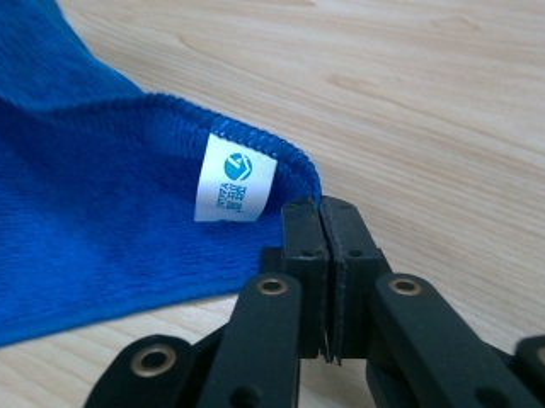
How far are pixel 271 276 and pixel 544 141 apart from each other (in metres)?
0.118

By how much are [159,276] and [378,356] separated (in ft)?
0.197

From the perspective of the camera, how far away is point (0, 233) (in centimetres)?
12.5

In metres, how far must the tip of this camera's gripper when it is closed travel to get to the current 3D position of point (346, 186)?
0.028

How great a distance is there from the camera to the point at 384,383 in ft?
0.218

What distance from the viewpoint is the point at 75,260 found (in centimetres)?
11.1

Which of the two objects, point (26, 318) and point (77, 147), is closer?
point (26, 318)

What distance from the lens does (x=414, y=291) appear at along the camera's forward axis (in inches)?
2.65

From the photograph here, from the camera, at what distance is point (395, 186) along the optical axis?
0.129 metres

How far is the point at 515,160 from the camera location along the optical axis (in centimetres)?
12.7

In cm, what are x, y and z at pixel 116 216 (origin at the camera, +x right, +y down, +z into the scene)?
(-5.1, 0.4, 12.3)

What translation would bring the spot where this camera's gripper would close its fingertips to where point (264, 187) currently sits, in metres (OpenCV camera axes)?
(-0.014, -0.011, -0.010)

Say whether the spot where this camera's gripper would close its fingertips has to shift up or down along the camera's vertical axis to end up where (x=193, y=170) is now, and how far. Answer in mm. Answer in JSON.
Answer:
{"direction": "up", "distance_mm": 19}

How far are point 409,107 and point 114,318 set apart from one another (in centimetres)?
12.9

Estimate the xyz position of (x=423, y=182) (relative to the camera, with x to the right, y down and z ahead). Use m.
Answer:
(0.053, -0.007, 0.128)

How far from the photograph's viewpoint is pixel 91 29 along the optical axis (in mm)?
221

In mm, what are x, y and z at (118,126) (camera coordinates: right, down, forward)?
(-57, -29, 140)

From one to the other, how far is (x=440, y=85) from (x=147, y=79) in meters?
0.137

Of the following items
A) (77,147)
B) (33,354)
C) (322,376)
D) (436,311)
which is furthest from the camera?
(77,147)

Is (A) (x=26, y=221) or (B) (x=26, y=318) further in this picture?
(A) (x=26, y=221)

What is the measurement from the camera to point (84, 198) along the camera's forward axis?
13.3 cm

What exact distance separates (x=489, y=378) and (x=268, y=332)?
0.102 ft

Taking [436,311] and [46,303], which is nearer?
[436,311]

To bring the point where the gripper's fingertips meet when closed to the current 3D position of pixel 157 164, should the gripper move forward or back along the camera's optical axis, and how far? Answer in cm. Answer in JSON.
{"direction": "forward", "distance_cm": 2.8}

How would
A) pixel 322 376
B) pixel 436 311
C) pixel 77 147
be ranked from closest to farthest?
pixel 436 311 < pixel 322 376 < pixel 77 147

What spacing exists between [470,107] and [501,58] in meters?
0.035

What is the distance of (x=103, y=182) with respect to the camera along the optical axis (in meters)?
0.138
